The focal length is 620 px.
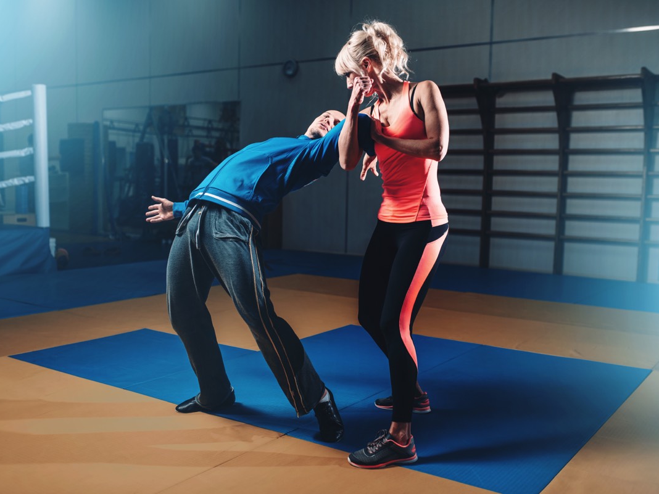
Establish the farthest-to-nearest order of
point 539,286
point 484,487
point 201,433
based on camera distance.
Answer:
1. point 539,286
2. point 201,433
3. point 484,487

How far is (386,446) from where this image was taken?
205 cm

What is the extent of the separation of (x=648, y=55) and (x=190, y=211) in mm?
5430

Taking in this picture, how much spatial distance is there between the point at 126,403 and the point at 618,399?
2.14 meters

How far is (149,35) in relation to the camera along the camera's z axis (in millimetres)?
9585

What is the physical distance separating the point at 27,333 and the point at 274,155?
95.0 inches

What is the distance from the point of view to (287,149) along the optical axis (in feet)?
7.26

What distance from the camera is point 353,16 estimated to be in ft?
25.6

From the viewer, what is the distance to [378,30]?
81.2 inches

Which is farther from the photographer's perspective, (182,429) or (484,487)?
(182,429)

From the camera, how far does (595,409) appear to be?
8.54ft

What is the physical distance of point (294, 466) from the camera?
2.03 metres

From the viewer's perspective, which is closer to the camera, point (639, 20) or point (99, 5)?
point (639, 20)

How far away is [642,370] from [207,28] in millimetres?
7737

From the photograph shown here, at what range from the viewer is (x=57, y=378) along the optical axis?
115 inches

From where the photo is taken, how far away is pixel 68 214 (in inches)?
401

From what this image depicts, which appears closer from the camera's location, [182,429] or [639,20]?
[182,429]

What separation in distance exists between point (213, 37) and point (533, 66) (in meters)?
4.63

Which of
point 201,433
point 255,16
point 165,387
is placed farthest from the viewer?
point 255,16

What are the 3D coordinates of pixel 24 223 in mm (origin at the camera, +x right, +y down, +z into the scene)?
(-3236, -249, 6577)

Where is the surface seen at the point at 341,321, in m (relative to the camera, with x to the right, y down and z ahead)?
(0.08, 0.52, 4.27)

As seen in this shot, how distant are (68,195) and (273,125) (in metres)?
3.91

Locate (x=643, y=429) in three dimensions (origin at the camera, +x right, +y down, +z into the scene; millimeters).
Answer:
(1212, 706, 2377)
